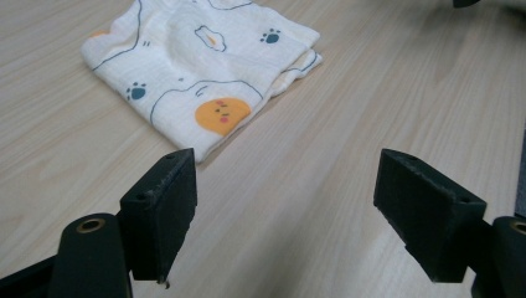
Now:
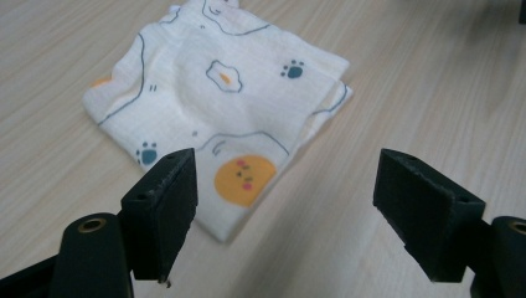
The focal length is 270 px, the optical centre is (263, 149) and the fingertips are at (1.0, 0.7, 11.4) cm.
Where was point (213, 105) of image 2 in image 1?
[199, 56]
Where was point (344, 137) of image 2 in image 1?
[312, 92]
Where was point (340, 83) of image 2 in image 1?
[311, 51]
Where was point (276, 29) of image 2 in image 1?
[258, 5]
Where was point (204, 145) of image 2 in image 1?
[188, 88]
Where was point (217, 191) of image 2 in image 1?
[197, 121]
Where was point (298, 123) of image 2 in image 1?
[272, 73]
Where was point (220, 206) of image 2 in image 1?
[198, 131]
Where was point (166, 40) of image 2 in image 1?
[161, 7]
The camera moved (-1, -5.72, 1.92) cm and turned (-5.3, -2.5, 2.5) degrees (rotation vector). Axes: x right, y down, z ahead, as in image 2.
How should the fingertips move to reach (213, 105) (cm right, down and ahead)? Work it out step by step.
In image 1: (199, 56)
Lens distortion: small
With the camera's turn undone = (199, 56) rotated by (5.3, 2.5, -2.5) degrees = (205, 31)
Parallax in y = 31 - 105 = -74 px
Pixels from centre = 31 - 149 = -118 px
Depth = (focal length × move down - pixels from centre × move ahead) / parallax = (270 × (-5.72) - (-118) × 1.92) / (-74) = (-1544.4 - (-226.56)) / (-74) = -1317.84 / (-74) = 17.8 cm
Right of the camera = (x - centre x) × depth / focal length = (213 - 263) × 17.8 / 270 = -3.3 cm
Down from the camera = (y - centre y) × depth / focal length = (105 - 149) × 17.8 / 270 = -2.9 cm
Offset = (right, down, depth) - fingertips = (-3.3, -2.9, 17.8) - (1.0, 0.7, 11.4) = (-4.3, -3.6, 6.4) cm
Between the fingers? no
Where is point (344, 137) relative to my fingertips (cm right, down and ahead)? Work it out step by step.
In image 1: (312, 92)
Lens distortion: small
With the camera's turn undone = (312, 92) rotated by (5.3, 2.5, -2.5) degrees = (322, 62)
Parallax in y = 62 - 137 = -75 px
Pixels from centre = 62 - 149 = -87 px
Depth = (focal length × move down - pixels from centre × move ahead) / parallax = (270 × (-5.72) - (-87) × 1.92) / (-75) = (-1544.4 - (-167.04)) / (-75) = -1377.36 / (-75) = 18.4 cm
Right of the camera = (x - centre x) × depth / focal length = (344 - 263) × 18.4 / 270 = 5.5 cm
Down from the camera = (y - centre y) × depth / focal length = (137 - 149) × 18.4 / 270 = -0.8 cm
Offset = (right, down, depth) - fingertips = (5.5, -0.8, 18.4) - (1.0, 0.7, 11.4) = (4.5, -1.5, 7.0) cm
Between the fingers? no
